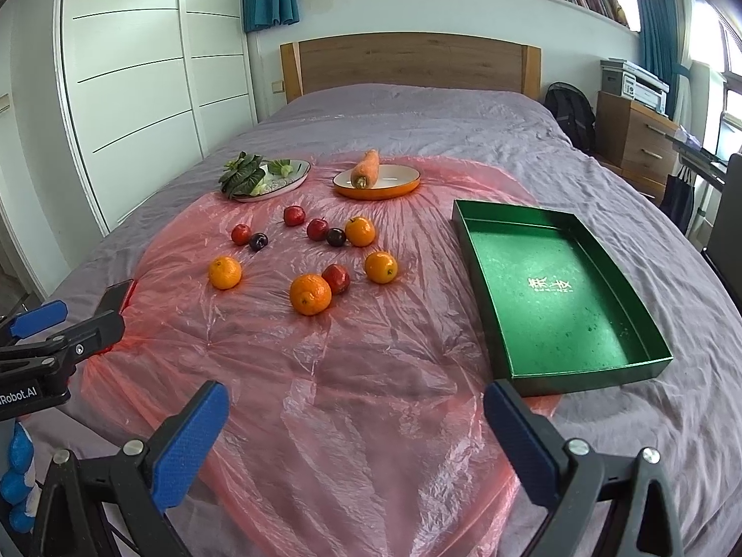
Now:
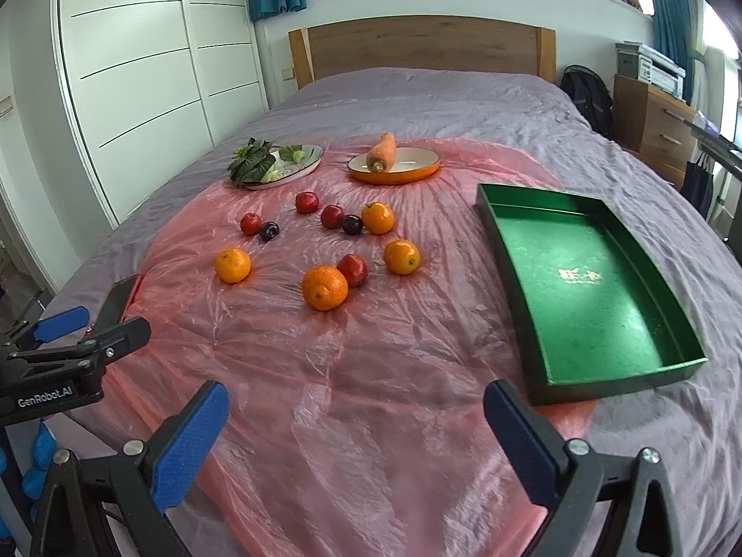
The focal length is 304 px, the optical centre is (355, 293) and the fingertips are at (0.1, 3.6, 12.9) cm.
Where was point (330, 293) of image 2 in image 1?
[315, 299]
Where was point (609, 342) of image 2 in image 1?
[574, 343]
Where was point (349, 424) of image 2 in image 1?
[333, 414]
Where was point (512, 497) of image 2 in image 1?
[482, 476]
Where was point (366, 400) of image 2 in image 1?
[348, 394]
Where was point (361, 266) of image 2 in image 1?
[343, 275]
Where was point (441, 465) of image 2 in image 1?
[416, 447]
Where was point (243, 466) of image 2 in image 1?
[236, 452]
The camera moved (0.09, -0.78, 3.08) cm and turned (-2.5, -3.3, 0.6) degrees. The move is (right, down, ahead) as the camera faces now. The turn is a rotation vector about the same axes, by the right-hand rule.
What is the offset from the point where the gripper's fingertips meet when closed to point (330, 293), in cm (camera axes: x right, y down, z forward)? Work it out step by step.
Match in image 1: (315, 299)
Lens distortion: small
With the camera's turn undone = (315, 299) rotated by (2.5, 3.3, -0.6) degrees = (333, 286)
Parallax in y = 286 − 293 = -7 px, too small to triangulate
Depth by eye ≈ 28.5 cm
Right of the camera = (x − centre x) × depth ÷ focal length = (330 − 355) × 28.5 ÷ 304 = -2.3 cm
Down from the camera = (y − centre y) × depth ÷ focal length = (293 − 293) × 28.5 ÷ 304 = 0.0 cm
Offset = (right, down, depth) − fingertips = (-2.3, 0.0, 28.5) − (0.1, 3.6, 12.9) = (-2.4, -3.6, 15.6) cm
Between the fingers? no
